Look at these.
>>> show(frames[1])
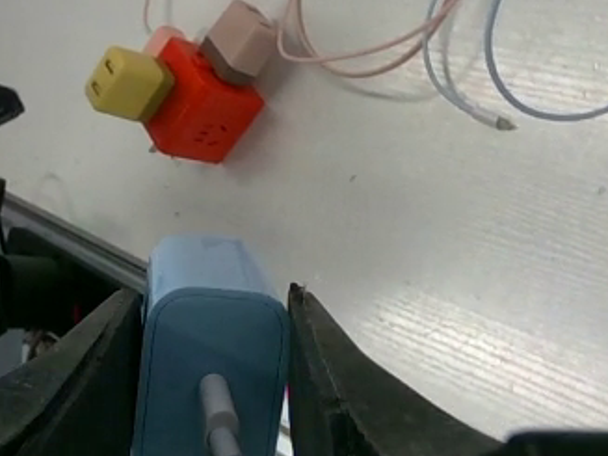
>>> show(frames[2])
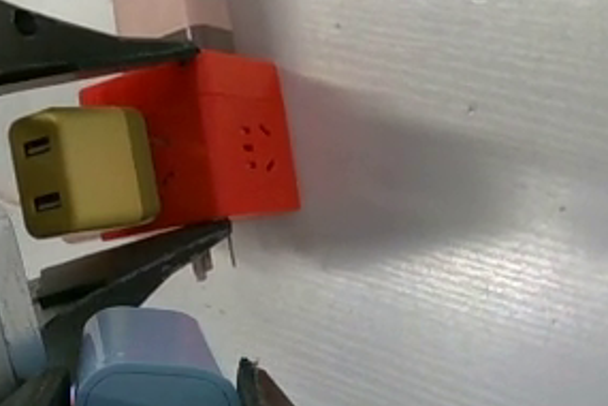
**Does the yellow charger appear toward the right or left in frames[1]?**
left

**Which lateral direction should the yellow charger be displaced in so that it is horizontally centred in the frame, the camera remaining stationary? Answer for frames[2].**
right

